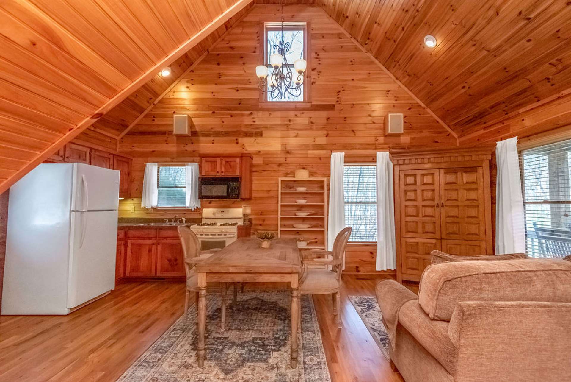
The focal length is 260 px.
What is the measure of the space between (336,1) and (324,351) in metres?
5.17

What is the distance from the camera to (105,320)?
2887 millimetres

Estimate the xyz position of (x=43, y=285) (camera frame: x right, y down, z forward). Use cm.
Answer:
(-273, 107, 297)

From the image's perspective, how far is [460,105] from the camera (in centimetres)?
422

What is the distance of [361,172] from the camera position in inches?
201

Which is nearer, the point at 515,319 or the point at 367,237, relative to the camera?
the point at 515,319

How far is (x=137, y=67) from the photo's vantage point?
1.83 metres

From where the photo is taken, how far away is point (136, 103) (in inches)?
184

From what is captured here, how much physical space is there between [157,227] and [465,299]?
13.9 ft

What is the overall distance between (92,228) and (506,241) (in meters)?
5.51

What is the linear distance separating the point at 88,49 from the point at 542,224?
191 inches

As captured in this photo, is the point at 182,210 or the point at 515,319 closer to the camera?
the point at 515,319

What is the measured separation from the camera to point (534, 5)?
8.18 ft

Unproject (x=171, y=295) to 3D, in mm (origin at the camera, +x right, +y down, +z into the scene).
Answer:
(-1613, 1480, 3729)

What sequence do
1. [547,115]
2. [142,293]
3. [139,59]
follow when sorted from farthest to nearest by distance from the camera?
[142,293]
[547,115]
[139,59]

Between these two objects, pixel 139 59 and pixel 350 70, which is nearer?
pixel 139 59

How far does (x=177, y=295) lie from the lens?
372 cm

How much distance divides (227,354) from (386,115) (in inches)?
181

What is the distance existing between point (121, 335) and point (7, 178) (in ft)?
5.59

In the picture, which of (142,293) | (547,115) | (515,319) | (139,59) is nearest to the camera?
(515,319)

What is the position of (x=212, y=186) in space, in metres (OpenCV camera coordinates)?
(-1.31, -0.08, 4.73)

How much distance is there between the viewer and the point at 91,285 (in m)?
3.28

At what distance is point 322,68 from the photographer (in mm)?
5012
